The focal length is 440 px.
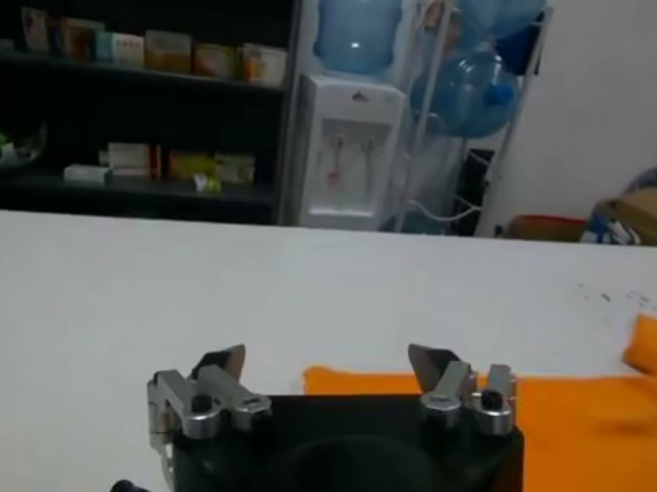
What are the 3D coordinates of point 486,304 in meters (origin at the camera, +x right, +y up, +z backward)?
(0.174, -0.064, -0.494)

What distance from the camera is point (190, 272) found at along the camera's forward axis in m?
0.459

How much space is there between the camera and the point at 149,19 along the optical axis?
1.479 m

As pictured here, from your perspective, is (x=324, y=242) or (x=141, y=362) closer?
(x=141, y=362)

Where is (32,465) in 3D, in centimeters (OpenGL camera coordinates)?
(-17.4, -13.0, -24.8)

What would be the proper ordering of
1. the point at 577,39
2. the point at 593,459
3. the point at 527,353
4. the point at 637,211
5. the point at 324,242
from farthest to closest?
the point at 637,211
the point at 577,39
the point at 324,242
the point at 527,353
the point at 593,459

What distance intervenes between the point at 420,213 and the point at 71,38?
133.8cm

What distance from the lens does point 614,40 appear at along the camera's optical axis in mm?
1848

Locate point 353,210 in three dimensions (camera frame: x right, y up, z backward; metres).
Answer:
(0.088, 0.123, -1.560)

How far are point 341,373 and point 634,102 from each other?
2238 mm

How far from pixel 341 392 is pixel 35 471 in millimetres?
204

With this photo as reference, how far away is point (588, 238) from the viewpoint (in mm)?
1999

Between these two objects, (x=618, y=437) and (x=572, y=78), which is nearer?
(x=618, y=437)

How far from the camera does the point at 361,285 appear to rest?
49.1 cm

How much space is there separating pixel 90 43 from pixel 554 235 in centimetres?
208.3

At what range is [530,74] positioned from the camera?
4.810ft

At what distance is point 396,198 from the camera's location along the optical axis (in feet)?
6.043

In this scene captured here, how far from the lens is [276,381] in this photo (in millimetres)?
341

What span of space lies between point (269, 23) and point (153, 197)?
73.8 centimetres

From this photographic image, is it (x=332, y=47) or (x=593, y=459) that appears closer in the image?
(x=593, y=459)

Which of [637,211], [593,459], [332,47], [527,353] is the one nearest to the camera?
[593,459]

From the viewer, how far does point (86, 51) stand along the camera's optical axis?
1.405m

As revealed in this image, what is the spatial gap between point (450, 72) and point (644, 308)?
1.123m
